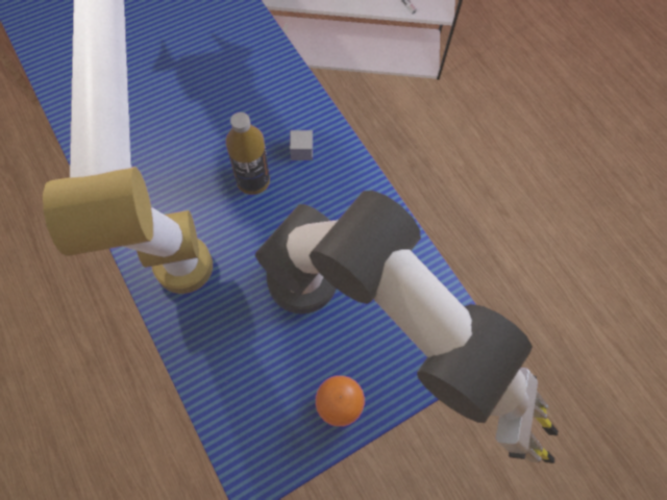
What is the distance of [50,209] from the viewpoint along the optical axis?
0.54m

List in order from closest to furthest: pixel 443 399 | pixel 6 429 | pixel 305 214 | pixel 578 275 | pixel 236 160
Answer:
pixel 443 399, pixel 305 214, pixel 236 160, pixel 6 429, pixel 578 275

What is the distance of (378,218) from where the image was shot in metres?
0.67

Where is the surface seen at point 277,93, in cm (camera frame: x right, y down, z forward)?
(-11.5, -32.3, 117.9)

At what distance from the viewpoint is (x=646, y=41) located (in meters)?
2.24

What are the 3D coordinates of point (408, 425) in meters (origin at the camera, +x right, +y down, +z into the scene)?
(0.217, 0.511, 1.665)

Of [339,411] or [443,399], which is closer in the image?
[443,399]

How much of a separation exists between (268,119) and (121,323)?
0.94m

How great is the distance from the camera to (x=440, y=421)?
5.484 ft

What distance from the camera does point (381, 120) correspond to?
2069 millimetres

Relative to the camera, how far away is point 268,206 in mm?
1079

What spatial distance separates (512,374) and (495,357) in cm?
3.5

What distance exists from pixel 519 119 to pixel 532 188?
0.28 meters

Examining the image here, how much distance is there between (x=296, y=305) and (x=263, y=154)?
0.27 m

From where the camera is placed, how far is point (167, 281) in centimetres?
98.1

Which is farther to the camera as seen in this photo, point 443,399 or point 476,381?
point 443,399

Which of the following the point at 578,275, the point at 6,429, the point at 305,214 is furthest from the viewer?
the point at 578,275

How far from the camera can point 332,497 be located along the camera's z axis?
1.59 metres

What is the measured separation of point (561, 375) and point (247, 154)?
4.119 ft

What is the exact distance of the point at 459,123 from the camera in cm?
207.1

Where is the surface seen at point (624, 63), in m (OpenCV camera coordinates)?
(1.116, -0.717, 2.193)

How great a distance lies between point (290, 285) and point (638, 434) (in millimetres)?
1328
